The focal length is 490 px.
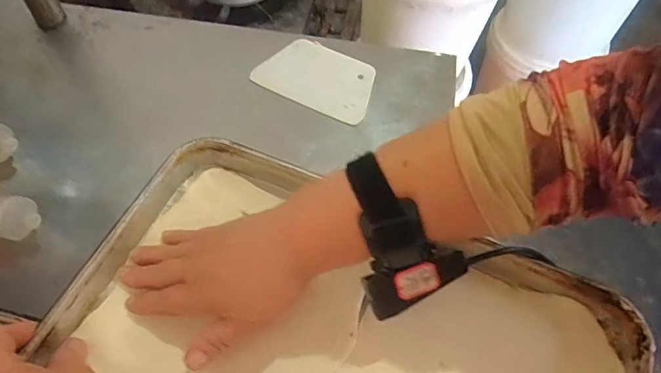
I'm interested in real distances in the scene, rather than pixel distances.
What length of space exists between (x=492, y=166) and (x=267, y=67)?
392 mm

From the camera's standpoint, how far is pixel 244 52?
62.4cm

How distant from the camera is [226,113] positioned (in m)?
0.577

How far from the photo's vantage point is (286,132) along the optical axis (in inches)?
22.49

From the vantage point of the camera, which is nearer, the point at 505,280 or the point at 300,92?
the point at 505,280

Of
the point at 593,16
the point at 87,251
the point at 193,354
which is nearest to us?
the point at 193,354

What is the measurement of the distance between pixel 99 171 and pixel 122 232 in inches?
7.05

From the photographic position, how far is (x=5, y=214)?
0.447m

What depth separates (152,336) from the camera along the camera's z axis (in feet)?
1.197

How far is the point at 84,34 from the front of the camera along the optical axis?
639mm

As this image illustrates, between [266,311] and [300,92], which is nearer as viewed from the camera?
[266,311]

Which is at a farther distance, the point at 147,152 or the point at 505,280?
the point at 147,152

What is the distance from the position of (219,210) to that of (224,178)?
31 millimetres

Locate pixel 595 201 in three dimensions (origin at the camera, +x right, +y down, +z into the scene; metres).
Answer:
(0.157, 0.009, 0.290)

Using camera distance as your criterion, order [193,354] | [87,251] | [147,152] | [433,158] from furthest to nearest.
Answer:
1. [147,152]
2. [87,251]
3. [193,354]
4. [433,158]

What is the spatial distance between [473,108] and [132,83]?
452mm

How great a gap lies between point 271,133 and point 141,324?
10.54 inches

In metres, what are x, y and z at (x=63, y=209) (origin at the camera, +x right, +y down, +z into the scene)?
(-0.279, 0.024, 0.512)

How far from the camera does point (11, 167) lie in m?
0.530

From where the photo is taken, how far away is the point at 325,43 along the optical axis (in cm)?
63.3

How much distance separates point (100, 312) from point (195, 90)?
0.987 ft

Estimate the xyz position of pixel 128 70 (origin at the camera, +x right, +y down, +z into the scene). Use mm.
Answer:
(-248, -142, 603)

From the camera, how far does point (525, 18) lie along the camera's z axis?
126.9cm
